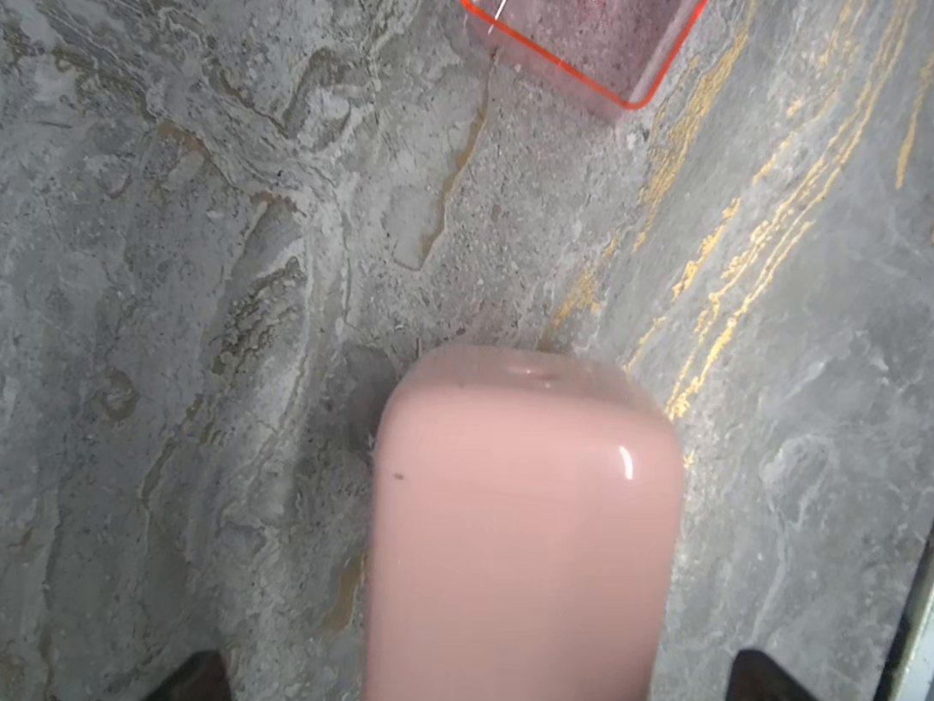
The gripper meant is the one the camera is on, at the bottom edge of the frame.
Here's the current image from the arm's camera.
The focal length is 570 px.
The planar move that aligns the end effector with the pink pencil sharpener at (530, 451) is 8 millimetres to the right and 35 millimetres up.
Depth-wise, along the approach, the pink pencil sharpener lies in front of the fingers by 13 millimetres.
